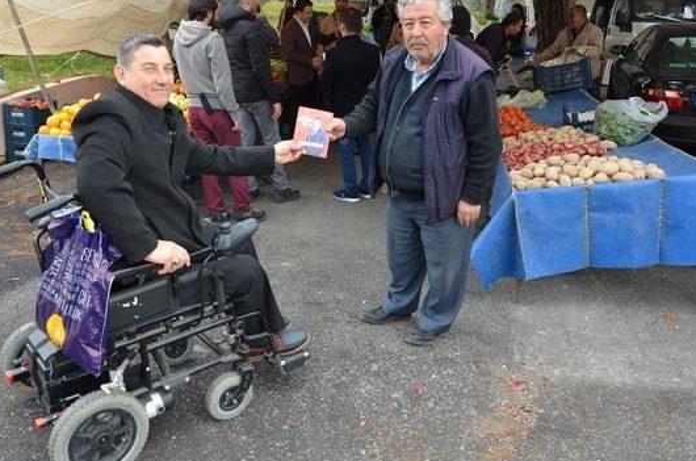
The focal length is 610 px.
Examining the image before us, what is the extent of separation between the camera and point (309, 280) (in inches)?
180

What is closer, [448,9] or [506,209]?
[448,9]

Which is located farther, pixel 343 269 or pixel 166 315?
pixel 343 269

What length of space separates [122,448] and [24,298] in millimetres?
2074

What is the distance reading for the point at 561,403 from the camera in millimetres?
3275

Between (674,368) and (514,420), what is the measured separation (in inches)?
44.8

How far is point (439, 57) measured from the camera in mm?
3034

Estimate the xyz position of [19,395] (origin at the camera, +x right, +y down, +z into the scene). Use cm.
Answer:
(-174, 88, 320)

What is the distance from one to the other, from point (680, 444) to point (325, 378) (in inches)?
69.5

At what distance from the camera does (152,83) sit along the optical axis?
2474 mm

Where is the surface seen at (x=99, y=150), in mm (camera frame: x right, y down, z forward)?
(-951, -306, 2297)

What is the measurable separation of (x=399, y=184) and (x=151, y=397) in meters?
1.62

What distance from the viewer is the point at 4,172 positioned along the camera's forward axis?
8.14 feet

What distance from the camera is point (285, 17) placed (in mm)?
10834

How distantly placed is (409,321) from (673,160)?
7.60ft

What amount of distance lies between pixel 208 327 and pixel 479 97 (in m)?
1.68

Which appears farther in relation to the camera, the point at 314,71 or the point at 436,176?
the point at 314,71

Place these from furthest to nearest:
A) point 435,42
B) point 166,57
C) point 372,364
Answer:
point 372,364 → point 435,42 → point 166,57

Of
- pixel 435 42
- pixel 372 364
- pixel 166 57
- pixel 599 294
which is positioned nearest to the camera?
pixel 166 57

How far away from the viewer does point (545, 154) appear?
480 cm

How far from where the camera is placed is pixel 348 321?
4016 mm

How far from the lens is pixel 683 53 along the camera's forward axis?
7.09m

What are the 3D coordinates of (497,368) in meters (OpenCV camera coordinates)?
(0.85, 0.79, 3.56)
